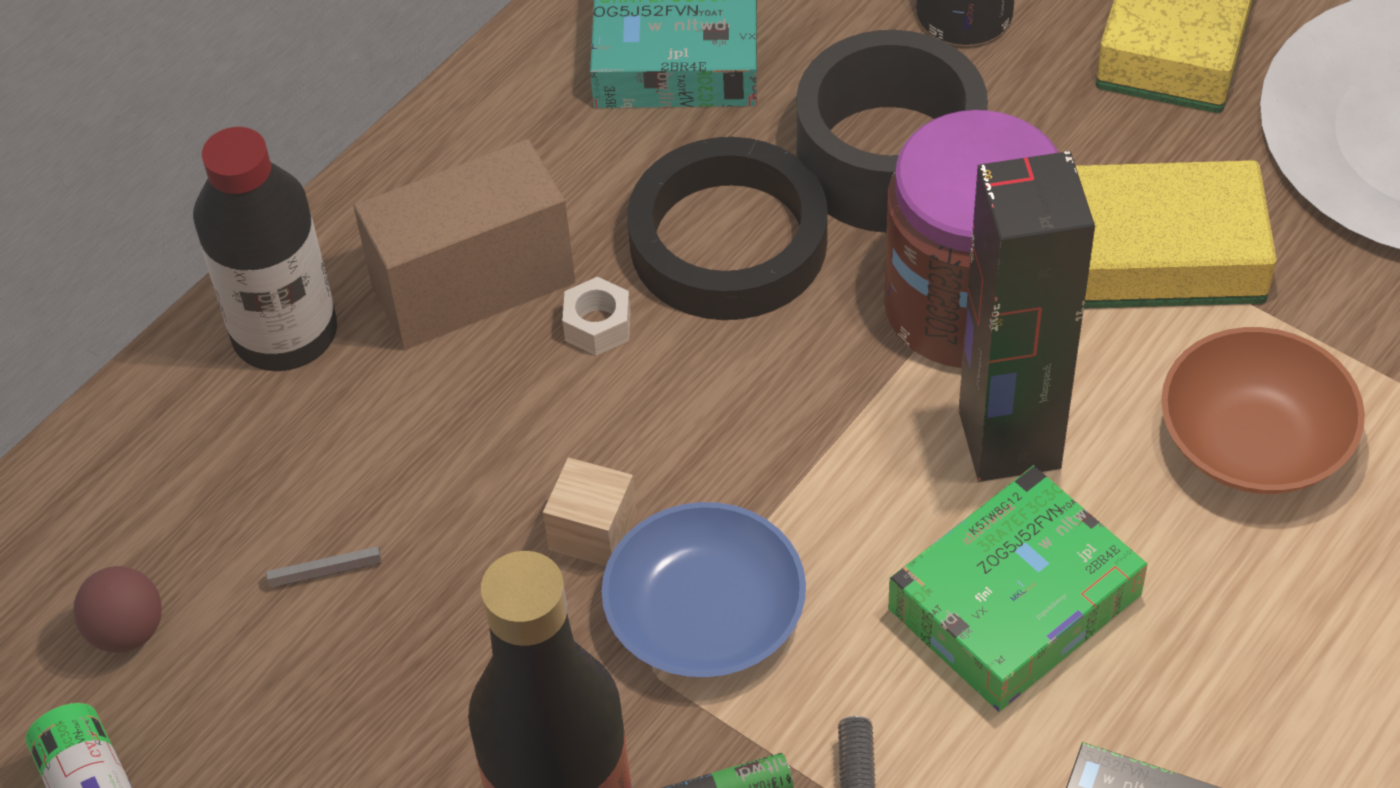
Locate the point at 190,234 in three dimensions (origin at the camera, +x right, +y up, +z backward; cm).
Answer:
(-50.7, 15.9, -252.7)

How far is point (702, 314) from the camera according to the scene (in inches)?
50.26

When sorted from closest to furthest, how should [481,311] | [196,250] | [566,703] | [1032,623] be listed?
[566,703] → [1032,623] → [481,311] → [196,250]

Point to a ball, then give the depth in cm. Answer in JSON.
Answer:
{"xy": [117, 609], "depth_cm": 114.8}

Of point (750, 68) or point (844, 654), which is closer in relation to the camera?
point (844, 654)

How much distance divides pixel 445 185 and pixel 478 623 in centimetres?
22.2

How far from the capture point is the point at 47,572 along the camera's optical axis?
1.21m

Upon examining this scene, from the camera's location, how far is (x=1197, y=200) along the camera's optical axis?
1.27m

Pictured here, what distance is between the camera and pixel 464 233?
1.23m

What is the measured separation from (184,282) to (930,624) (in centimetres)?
149.4

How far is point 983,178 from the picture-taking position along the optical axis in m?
1.08

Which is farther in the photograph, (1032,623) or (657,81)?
(657,81)

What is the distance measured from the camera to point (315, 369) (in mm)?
1269

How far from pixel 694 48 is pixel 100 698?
0.46 meters

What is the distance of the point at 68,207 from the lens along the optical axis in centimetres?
255.4

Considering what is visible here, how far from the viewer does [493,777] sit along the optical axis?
3.260 ft

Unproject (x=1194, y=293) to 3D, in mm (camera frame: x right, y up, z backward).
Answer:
(246, 50, -1262)

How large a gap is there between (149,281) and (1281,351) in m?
1.51

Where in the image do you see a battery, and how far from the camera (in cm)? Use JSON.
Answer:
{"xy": [74, 750], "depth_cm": 111.1}
